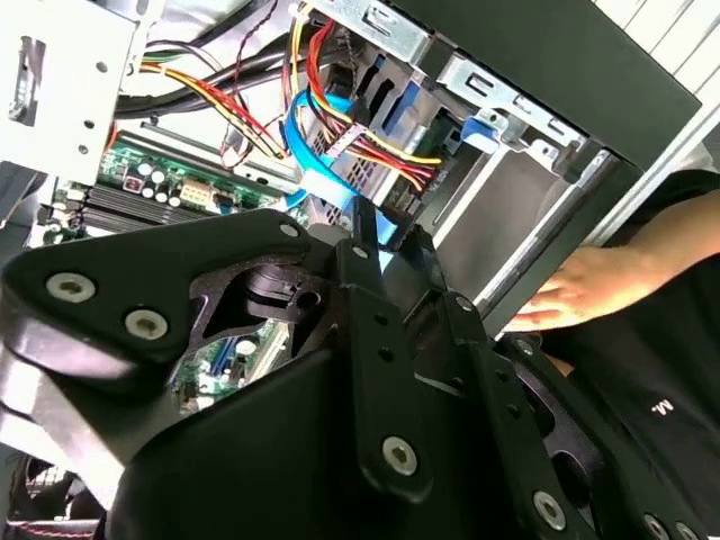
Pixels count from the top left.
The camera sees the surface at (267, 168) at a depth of 34.3 cm.
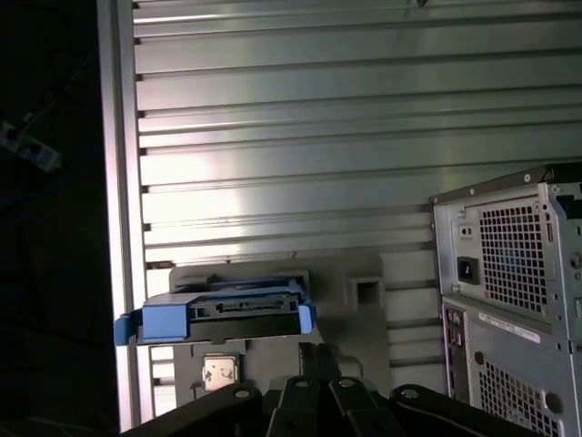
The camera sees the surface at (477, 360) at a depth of 29.9 cm.
